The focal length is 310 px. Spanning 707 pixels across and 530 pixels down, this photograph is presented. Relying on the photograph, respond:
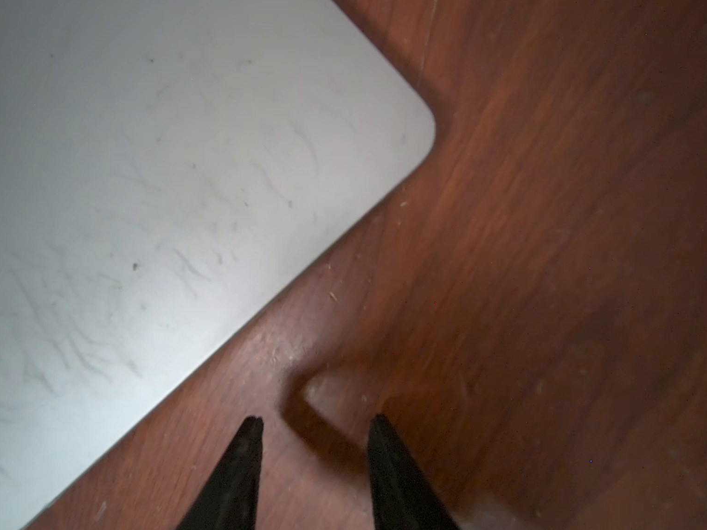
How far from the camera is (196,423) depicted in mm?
112

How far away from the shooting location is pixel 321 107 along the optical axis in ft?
0.289

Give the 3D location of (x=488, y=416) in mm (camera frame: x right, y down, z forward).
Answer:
(37, 39, 92)

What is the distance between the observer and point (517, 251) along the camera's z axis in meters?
0.087

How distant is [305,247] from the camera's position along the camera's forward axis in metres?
0.091

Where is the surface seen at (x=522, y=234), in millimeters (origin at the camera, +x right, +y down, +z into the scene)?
(44, -7, 86)

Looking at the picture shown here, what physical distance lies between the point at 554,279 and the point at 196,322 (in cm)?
10.3

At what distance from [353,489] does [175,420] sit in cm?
7.0

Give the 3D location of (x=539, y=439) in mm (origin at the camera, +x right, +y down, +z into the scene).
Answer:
(49, 44, 90)

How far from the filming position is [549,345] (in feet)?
0.287

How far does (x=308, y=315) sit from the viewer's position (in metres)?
0.099

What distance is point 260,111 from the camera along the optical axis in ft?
0.294

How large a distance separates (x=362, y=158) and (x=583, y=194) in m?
0.056

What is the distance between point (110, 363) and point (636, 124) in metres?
0.162

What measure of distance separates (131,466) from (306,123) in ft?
0.465

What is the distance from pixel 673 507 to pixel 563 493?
0.023m

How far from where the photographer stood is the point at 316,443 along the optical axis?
10.3 cm

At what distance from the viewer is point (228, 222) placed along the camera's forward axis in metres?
0.092
